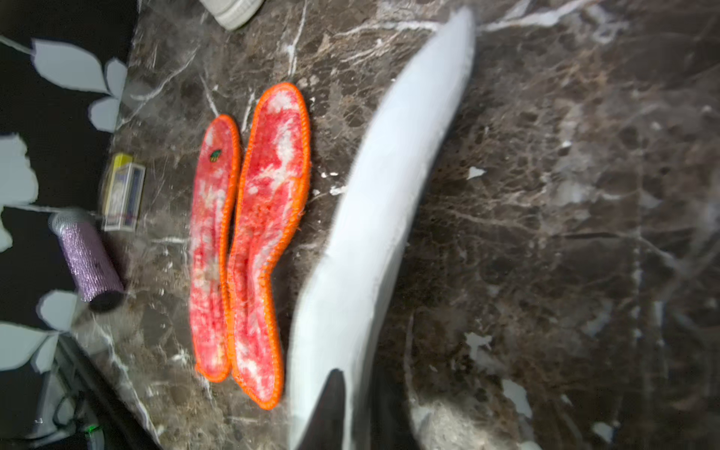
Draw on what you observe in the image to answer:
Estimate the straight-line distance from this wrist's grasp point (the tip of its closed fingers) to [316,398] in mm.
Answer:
50

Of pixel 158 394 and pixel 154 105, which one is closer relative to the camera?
pixel 158 394

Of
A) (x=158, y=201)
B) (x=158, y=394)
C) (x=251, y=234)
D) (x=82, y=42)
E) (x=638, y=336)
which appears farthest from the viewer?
(x=82, y=42)

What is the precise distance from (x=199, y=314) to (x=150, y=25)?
524mm

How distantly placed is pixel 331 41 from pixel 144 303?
1.134 feet

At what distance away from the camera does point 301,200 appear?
0.589 feet

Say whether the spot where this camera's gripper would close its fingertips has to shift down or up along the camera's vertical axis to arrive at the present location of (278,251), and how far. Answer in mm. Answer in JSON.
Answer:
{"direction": "up", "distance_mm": 38}

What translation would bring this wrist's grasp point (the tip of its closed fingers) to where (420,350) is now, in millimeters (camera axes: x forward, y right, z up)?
(41, 34, -9)

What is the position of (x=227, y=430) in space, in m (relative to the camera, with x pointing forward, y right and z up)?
(0.204, -0.104, -0.150)

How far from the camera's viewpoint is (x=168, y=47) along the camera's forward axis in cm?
38.7

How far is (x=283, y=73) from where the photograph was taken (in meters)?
0.230

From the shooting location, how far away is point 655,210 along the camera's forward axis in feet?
0.321

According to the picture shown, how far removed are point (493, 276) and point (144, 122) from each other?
1.691 ft

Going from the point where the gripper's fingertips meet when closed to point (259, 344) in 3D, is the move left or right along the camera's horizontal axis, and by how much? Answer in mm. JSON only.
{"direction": "left", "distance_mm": 67}

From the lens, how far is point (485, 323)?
0.400ft

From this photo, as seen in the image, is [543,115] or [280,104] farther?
[280,104]

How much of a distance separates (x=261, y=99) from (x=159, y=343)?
266 mm

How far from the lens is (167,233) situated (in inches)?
11.98

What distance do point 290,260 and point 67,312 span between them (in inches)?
20.96

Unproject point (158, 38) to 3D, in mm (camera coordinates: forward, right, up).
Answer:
(418, -329, 299)

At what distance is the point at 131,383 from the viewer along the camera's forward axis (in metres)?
0.298

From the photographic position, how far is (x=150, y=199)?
342 millimetres

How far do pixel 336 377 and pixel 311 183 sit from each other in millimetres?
137

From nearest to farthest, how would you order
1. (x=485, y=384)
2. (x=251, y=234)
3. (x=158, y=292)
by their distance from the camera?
1. (x=485, y=384)
2. (x=251, y=234)
3. (x=158, y=292)

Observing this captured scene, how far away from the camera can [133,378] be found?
0.297 m

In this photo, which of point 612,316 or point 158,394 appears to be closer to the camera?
point 612,316

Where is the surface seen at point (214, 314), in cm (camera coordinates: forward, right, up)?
(21.1, -11.9, -6.4)
